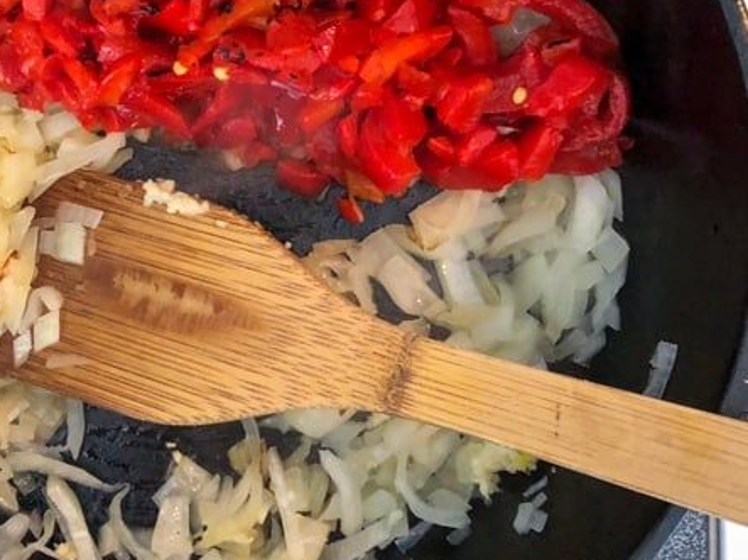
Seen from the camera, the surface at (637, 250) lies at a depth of 529 mm.
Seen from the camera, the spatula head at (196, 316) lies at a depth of 525 mm.
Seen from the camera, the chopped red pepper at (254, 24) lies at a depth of 516 mm.
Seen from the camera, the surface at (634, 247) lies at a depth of 531 mm.
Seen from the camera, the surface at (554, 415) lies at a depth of 464 mm.
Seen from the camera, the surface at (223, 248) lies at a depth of 526 mm.
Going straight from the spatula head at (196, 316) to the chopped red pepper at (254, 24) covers 81 mm.
